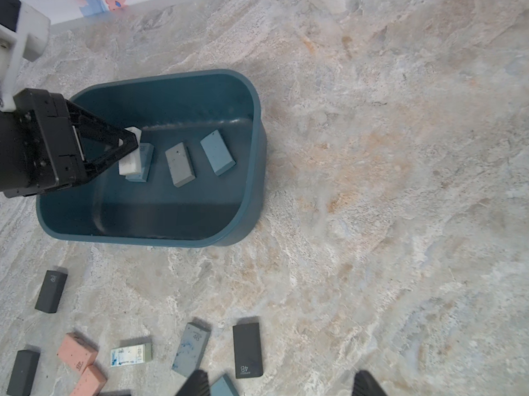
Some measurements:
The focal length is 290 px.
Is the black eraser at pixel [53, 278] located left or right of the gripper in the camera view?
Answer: left
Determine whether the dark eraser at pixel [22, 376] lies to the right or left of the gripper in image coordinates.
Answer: left
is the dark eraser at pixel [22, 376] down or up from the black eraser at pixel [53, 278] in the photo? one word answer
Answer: down
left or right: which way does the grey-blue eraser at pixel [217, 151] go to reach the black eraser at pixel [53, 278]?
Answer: left
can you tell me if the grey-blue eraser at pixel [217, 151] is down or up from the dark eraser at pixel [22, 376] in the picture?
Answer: up
